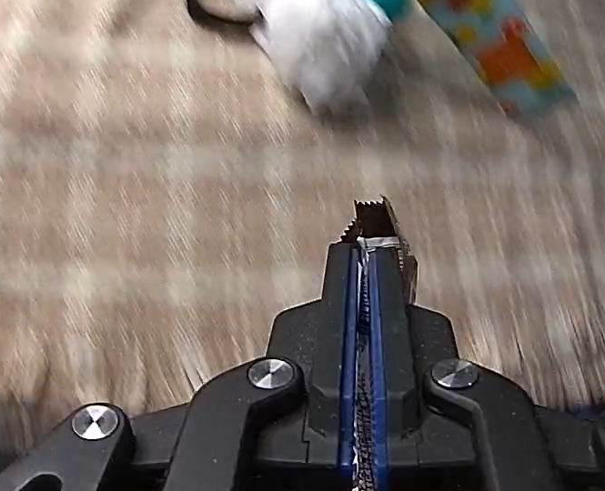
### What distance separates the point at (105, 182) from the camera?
approx. 20.5 centimeters

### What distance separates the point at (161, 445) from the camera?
approx. 7.8 centimeters

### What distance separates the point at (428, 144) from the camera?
approx. 24.6 centimeters

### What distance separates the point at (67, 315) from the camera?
approx. 18.9 centimeters

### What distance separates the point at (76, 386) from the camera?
approx. 18.3 centimeters

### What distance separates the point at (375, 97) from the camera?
approx. 24.6 centimeters

